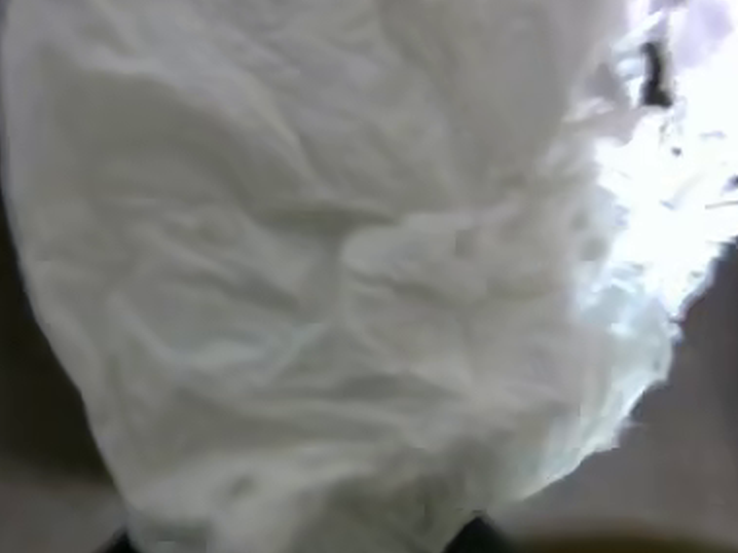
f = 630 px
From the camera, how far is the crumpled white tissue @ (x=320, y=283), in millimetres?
Its depth is about 84 mm.

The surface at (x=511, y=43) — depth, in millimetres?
Estimated at 87 mm.

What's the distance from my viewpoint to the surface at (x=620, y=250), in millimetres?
Around 98 mm.

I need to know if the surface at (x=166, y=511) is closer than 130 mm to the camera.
yep

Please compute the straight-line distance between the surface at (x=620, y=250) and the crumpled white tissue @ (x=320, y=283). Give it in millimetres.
The distance is about 46 mm.

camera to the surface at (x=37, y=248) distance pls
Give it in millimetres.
It's 82 mm away.

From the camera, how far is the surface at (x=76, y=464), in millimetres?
The depth is 95 mm.

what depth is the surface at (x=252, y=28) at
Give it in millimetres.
82 mm from the camera.

